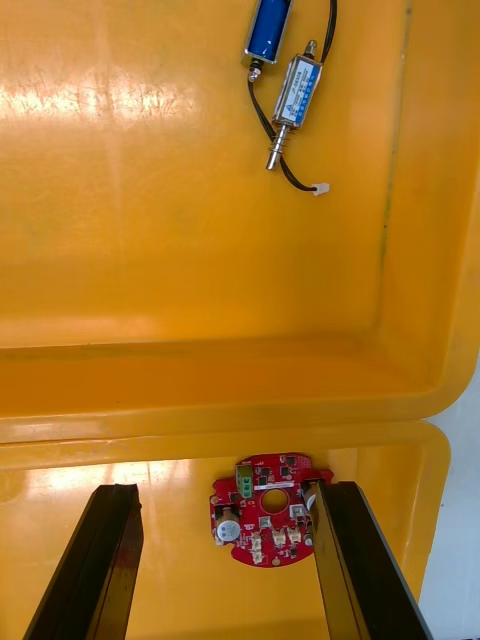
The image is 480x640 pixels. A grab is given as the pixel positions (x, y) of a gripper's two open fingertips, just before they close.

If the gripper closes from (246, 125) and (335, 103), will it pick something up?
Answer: Yes

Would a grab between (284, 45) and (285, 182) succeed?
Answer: No

